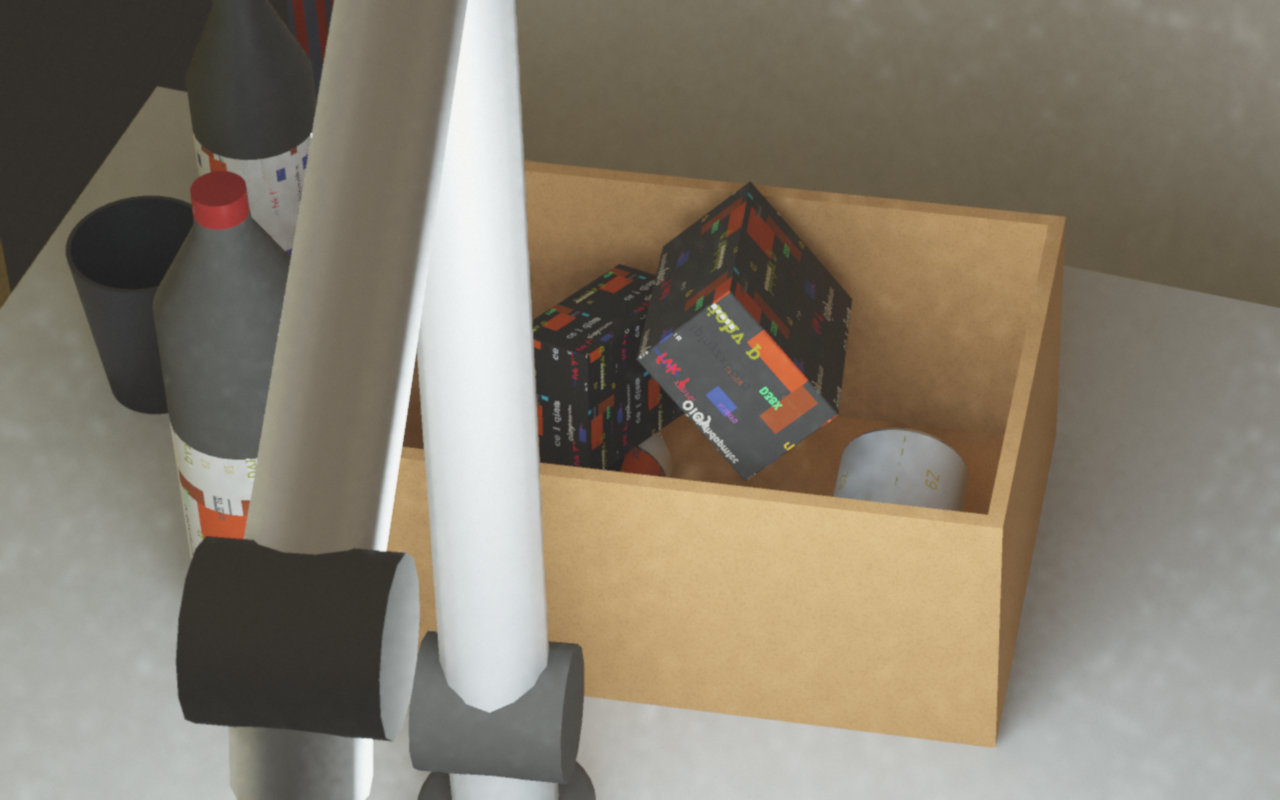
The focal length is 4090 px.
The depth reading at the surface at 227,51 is 2.40 meters.
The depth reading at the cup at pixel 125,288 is 2.51 meters.
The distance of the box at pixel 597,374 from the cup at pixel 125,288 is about 0.36 meters.
